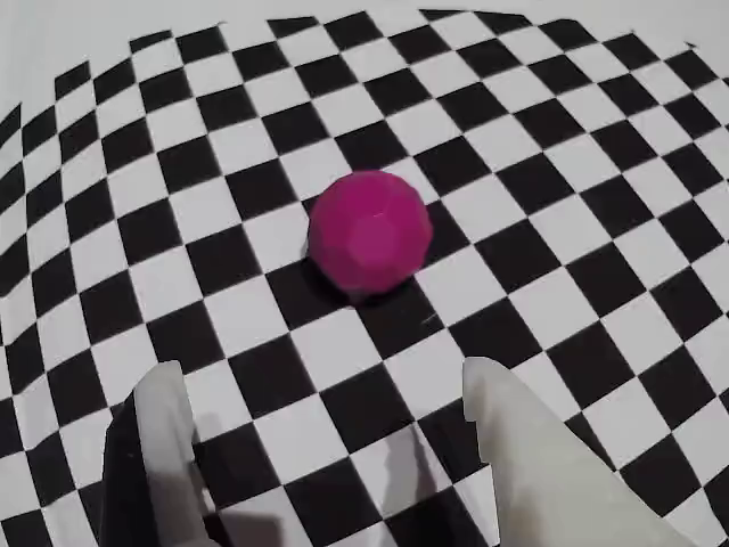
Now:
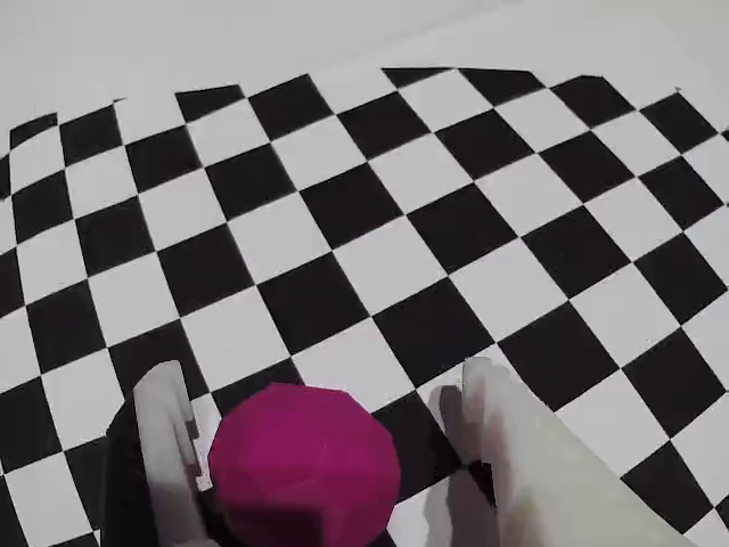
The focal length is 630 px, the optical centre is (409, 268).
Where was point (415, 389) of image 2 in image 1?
[441, 199]
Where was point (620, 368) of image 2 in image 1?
[578, 195]
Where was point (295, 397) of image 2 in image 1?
[371, 174]
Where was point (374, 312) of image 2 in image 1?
[414, 154]
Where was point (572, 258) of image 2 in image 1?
[547, 128]
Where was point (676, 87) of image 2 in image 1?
[632, 29]
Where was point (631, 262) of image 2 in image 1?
[588, 134]
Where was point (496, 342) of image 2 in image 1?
[494, 174]
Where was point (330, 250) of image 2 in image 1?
[385, 118]
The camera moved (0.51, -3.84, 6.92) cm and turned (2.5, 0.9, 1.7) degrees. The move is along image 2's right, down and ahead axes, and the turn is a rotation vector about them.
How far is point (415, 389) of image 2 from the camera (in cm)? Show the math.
In image 1: (441, 199)
Lens distortion: small
Without the rotation = (441, 199) rotated by (-2.5, -0.9, -1.7) degrees = (429, 226)
Shift in y = 226 - 389 = -163 px
Pixels from centre = 226 - 268 = -42 px
Depth = (focal length * move down - pixels from centre * move ahead) / shift = (630 * (-3.84) - (-42) * 6.92) / (-163) = (-2419.2 - (-290.64)) / (-163) = -2128.56 / (-163) = 13.1 cm
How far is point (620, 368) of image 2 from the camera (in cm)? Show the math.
In image 1: (578, 195)
Lens distortion: too large to triangulate
Depth by eye ≈ 12.8 cm
